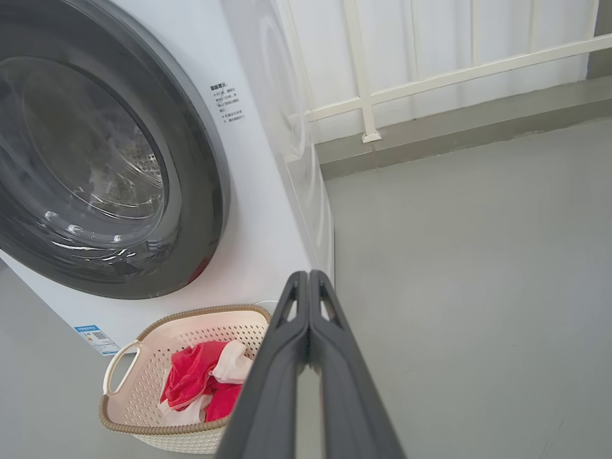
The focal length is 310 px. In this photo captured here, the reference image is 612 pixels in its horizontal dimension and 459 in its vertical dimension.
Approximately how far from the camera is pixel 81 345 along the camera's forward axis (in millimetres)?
891

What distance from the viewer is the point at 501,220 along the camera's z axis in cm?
85.7

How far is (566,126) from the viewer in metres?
1.187

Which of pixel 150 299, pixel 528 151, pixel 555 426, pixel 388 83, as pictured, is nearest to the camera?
pixel 555 426

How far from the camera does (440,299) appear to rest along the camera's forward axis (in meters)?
0.687

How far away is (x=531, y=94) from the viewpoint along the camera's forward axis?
4.432ft

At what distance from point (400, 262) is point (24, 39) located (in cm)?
80.8

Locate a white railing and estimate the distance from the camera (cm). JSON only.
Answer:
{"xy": [466, 74], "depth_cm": 125.5}

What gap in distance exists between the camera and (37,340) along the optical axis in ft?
3.227

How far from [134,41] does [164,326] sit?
20.56 inches

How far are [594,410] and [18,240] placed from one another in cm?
98.4

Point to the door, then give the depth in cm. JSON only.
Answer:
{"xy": [63, 153], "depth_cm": 51.5}

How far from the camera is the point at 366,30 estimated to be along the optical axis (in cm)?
127.5

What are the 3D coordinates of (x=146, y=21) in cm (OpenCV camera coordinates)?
(-19.1, -24.8, 38.0)

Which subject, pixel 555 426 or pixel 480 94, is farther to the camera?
pixel 480 94

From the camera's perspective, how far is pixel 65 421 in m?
0.670

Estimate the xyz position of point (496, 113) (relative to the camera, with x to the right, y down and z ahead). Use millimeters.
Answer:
(750, -457, 1278)

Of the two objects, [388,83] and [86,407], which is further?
[388,83]

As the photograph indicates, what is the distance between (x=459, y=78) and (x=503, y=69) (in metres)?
0.158
